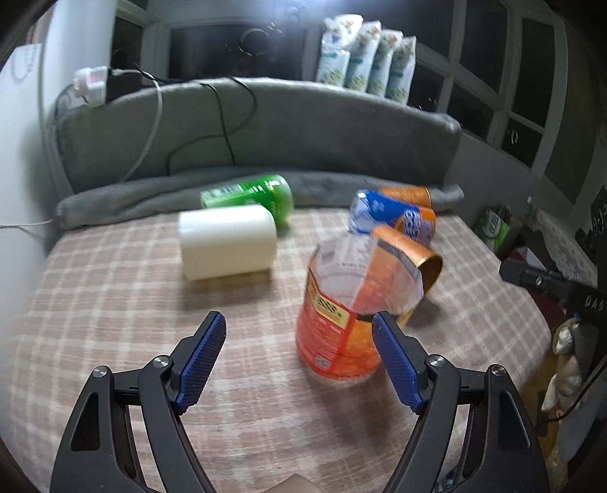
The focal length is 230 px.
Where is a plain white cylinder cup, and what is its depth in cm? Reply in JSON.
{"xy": [224, 240], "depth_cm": 21.0}
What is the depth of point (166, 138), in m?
0.289
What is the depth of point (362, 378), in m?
0.179
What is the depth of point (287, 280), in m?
0.260
